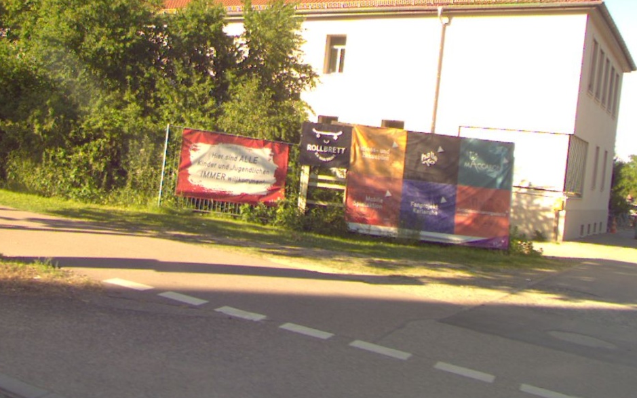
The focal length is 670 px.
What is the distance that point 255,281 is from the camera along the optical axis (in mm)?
8417

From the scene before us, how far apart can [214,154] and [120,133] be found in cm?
245

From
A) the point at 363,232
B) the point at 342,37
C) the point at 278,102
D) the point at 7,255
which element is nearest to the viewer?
the point at 7,255

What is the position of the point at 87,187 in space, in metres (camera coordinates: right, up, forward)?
(-5.22, 0.24, 14.62)

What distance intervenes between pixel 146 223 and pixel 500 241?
866 centimetres

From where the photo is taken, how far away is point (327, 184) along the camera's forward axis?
17675 mm

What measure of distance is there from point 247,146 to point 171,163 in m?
1.84

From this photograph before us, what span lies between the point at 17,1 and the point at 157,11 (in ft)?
15.6

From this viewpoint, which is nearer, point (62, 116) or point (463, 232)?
point (62, 116)

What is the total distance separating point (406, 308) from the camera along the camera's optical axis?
828 centimetres

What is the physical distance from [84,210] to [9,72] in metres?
6.62

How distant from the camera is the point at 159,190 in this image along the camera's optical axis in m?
15.2

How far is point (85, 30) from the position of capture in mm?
17795

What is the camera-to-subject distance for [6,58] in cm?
1816

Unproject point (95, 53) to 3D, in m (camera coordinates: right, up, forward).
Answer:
(-5.80, 3.64, 16.72)

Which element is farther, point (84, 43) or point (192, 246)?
point (84, 43)

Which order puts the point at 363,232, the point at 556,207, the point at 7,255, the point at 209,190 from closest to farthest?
1. the point at 7,255
2. the point at 209,190
3. the point at 363,232
4. the point at 556,207

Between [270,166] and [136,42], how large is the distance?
197 inches

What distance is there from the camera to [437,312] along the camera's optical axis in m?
8.32

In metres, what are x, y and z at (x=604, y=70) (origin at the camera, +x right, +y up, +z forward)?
(12.00, 5.30, 30.26)

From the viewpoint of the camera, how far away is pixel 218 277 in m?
8.30

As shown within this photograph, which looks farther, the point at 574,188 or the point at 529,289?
the point at 574,188

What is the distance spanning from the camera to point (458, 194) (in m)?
16.7
